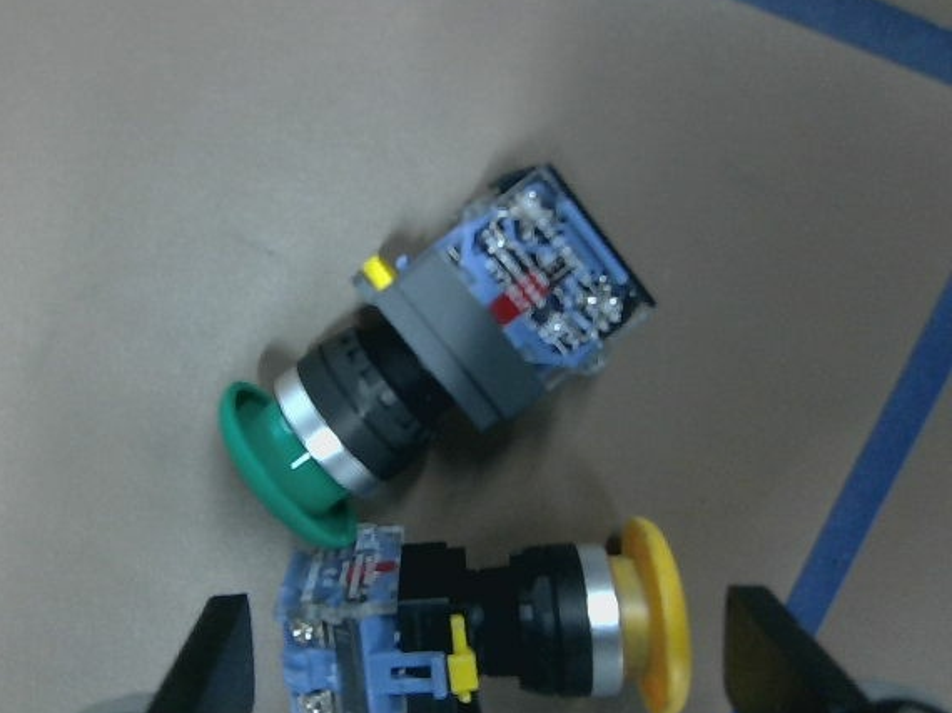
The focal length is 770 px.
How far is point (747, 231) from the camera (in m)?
0.165
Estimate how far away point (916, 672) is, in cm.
18.2
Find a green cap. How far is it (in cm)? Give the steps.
Position in the image: (289, 481)
Edge pixels: (224, 396), (343, 544)
Span in pixels = sqrt((343 - 224)^2 + (544 - 396)^2) = 190 px
Real span: about 3.7 cm
Depth = focal length * real span / span in pixels = 770 * 3.7 / 190 = 15.0 cm
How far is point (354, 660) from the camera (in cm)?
14.7
